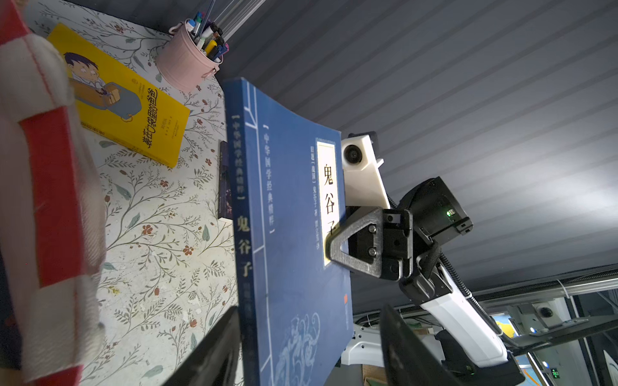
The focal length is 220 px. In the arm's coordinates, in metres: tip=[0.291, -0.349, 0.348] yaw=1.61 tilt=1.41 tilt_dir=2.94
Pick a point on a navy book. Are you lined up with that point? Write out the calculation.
Navy book: at (286, 170)
Spot straight below the gripper: (48, 384)
Offset right in the picture ≈ -0.029 m, ignoring height (the point only appears right of the landing spot because of the viewpoint)
Offset up in the picture ≈ 0.061 m
Picture right, in the arm's axes = (cos(yaw), sin(yaw)) = (cos(1.61), sin(1.61)) = (-0.039, 0.999)
Picture up, in the arm's axes = (-sin(yaw), cos(yaw)) = (-0.999, -0.039)
Move = offset right × picture right + offset up × picture up = -0.029 × (-0.039, 0.999) + 0.061 × (-0.999, -0.039) = (-0.060, -0.031) m
Goal = tip + move = (0.291, -0.349) + (-0.060, -0.031) = (0.231, -0.380) m
Length of the move = √((-0.060)² + (-0.031)²) = 0.068 m
Lined up (within 0.02 m)? 0.068 ≥ 0.02, so no
